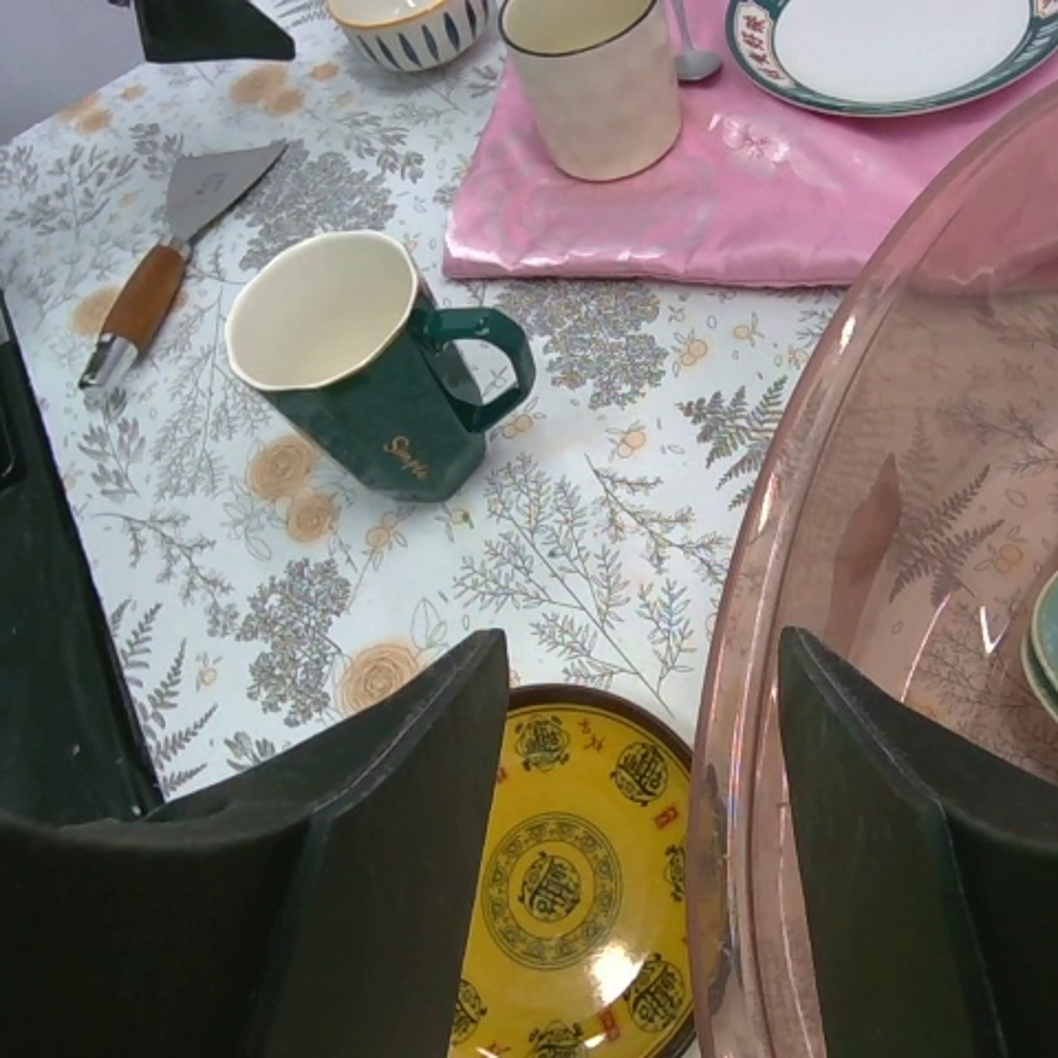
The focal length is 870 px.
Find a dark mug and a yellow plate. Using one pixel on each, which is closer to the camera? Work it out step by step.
Dark mug: at (336, 329), depth ≈ 35.0 cm
Yellow plate: at (576, 946), depth ≈ 31.2 cm
Compare the depths: 31.2 < 35.0
Closer: yellow plate
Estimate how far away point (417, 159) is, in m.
0.557
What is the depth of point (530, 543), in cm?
40.6
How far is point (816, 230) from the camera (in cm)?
43.0
